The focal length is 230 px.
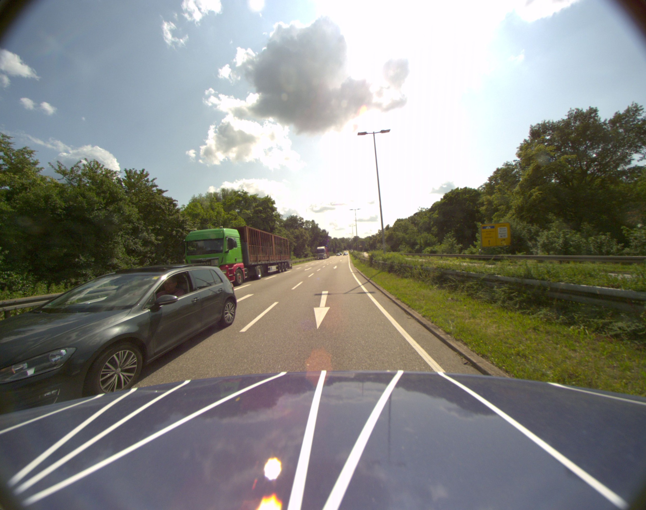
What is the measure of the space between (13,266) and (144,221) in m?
9.07

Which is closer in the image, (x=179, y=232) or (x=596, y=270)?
(x=596, y=270)

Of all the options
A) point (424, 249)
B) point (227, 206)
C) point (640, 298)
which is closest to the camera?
point (640, 298)

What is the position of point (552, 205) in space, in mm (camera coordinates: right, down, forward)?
(22714, -5165, 22620)

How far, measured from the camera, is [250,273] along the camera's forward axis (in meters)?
16.7

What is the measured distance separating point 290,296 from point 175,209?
1660cm

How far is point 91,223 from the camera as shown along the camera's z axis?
11038 mm

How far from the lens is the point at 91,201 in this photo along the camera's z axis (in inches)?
444

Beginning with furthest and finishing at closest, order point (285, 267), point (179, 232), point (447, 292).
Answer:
1. point (285, 267)
2. point (179, 232)
3. point (447, 292)

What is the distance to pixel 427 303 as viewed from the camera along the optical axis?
6269 mm

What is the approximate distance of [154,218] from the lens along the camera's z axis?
16964 millimetres

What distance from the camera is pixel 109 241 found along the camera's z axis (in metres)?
12.8

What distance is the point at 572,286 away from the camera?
3826 millimetres

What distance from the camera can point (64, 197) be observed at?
11.0m

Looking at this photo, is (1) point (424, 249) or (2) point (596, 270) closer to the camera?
(2) point (596, 270)

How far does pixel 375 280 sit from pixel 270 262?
11.0 m

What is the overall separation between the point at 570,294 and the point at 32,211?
18269mm

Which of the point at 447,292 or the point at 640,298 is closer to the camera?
the point at 640,298

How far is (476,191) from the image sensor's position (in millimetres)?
55482

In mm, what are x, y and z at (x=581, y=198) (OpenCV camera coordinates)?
(26207, -6051, 23132)

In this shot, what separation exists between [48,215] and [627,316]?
17.7 meters

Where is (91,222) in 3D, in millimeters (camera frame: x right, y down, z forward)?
(-11363, -1709, 11059)

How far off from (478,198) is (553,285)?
62.9 meters
